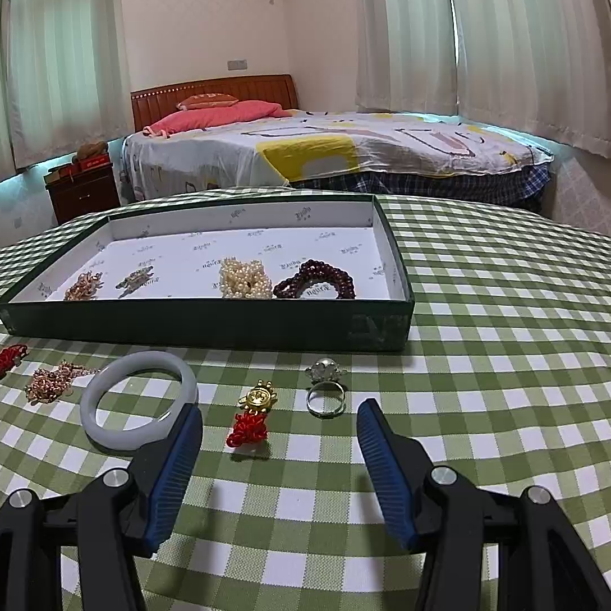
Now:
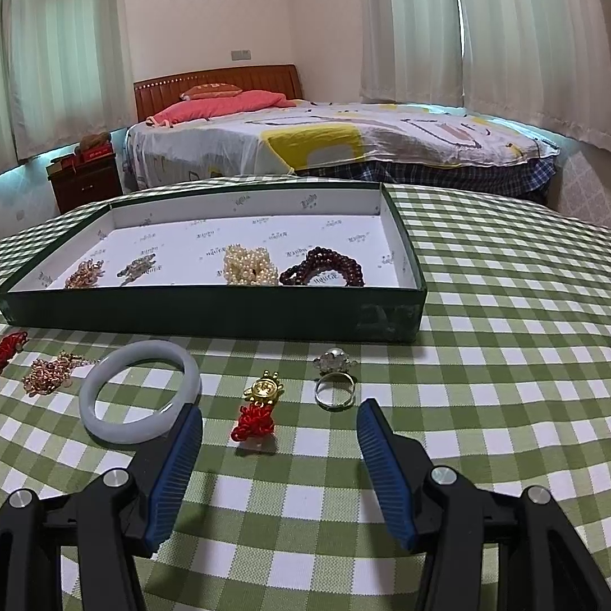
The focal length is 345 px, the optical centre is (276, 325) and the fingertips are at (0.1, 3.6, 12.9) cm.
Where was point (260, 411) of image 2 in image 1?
[254, 418]
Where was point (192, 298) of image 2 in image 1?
[189, 310]
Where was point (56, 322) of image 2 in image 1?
[57, 332]
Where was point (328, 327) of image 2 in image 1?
[320, 337]
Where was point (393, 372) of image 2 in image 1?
[382, 381]
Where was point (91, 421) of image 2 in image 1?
[92, 428]
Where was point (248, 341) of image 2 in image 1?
[243, 352]
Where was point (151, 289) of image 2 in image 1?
[149, 301]
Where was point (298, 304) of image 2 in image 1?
[291, 316]
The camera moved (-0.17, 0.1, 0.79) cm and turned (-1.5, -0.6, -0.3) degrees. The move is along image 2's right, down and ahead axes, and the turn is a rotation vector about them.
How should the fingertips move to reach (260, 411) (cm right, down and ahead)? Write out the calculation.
Same point in image 1: (254, 418)
Lens distortion: small
Corrected for the turn = (254, 418) rotated by (1.5, 0.6, 0.3) degrees = (257, 408)
Disparity in x = 257 − 260 = -3 px, too small to triangulate
Estimated depth ≈ 14.1 cm
Right of the camera = (x − centre x) × depth / focal length = (260 − 276) × 14.1 / 345 = -0.7 cm
Down from the camera = (y − centre y) × depth / focal length = (411 − 325) × 14.1 / 345 = 3.5 cm
Offset = (right, down, depth) − fingertips = (-0.7, 3.5, 14.1) − (0.1, 3.6, 12.9) = (-0.8, -0.1, 1.2) cm
Between the fingers? maybe
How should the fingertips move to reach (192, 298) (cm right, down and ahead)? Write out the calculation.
Same point in image 1: (189, 310)
Lens distortion: small
Corrected for the turn = (189, 310) rotated by (1.5, 0.6, 0.3) degrees = (193, 301)
Disparity in y = 301 − 298 = 3 px, too small to triangulate
Estimated depth ≈ 19.1 cm
Right of the camera = (x − centre x) × depth / focal length = (192 − 276) × 19.1 / 345 = -4.7 cm
Down from the camera = (y − centre y) × depth / focal length = (298 − 325) × 19.1 / 345 = -1.5 cm
Offset = (right, down, depth) − fingertips = (-4.7, -1.5, 19.1) − (0.1, 3.6, 12.9) = (-4.8, -5.1, 6.2) cm
Between the fingers? no
